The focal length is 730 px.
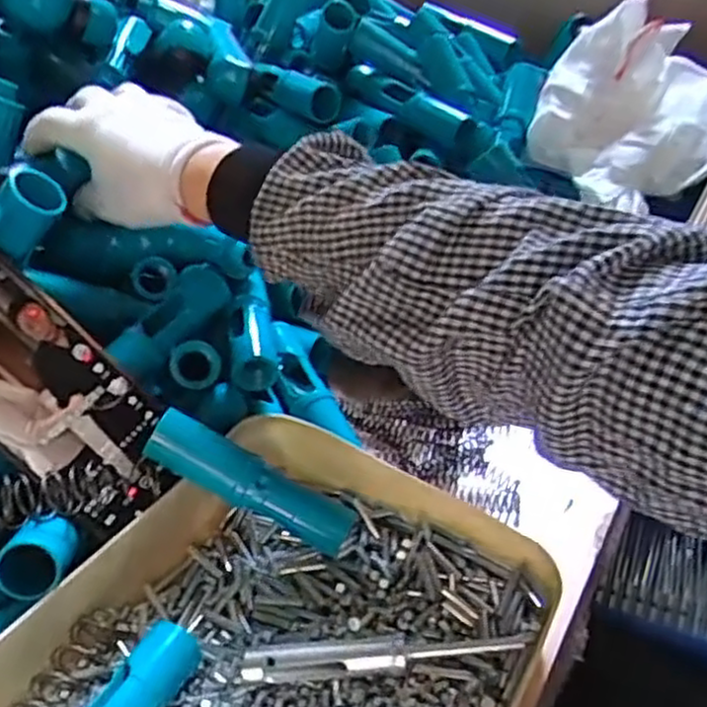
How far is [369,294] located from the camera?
342 millimetres

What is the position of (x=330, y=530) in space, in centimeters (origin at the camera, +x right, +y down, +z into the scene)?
(-1.3, 10.0, 40.5)

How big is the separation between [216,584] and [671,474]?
26.0cm

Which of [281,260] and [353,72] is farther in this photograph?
[353,72]

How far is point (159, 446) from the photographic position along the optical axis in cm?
39.6

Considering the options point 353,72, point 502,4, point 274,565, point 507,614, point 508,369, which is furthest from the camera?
point 502,4

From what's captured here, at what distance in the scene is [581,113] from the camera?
1.961 feet

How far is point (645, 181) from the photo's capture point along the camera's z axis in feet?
1.90

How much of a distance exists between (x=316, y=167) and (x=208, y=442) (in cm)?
15.8

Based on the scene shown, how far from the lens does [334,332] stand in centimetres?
36.3

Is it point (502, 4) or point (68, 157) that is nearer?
point (68, 157)

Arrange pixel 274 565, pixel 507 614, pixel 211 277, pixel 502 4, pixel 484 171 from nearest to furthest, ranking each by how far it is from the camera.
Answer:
pixel 507 614, pixel 274 565, pixel 211 277, pixel 484 171, pixel 502 4

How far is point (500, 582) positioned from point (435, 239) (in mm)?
186

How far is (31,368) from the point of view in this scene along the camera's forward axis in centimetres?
39.6

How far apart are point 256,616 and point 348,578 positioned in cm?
5.4

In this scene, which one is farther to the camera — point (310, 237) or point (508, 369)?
point (310, 237)

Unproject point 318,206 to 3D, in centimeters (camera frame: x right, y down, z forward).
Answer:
(-1.7, -7.2, 37.1)

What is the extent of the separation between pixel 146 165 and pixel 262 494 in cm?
20.3

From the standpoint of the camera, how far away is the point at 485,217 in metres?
0.32

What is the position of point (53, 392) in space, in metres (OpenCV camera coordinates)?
(-0.161, 0.022, 0.398)

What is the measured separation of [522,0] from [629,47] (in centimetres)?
26.8

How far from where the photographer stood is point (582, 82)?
605 millimetres

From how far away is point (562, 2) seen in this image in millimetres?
800
